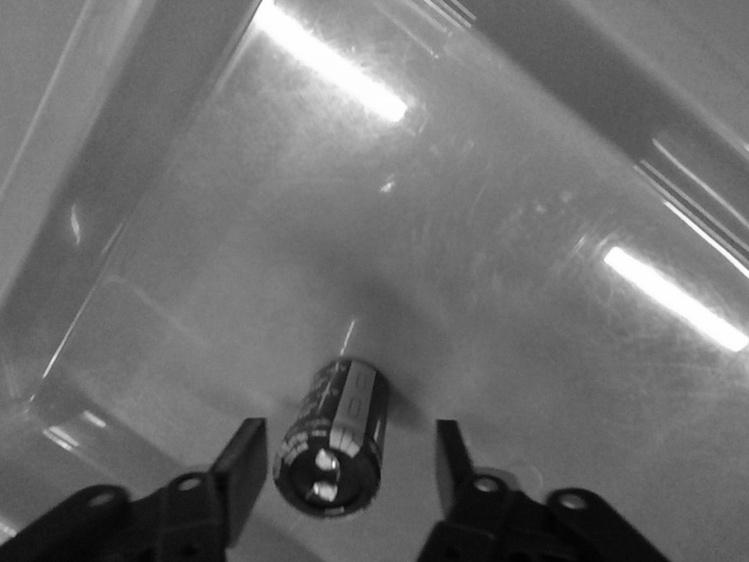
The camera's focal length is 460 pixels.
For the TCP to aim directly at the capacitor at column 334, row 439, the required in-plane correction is 2 mm to the left and 23 mm up.
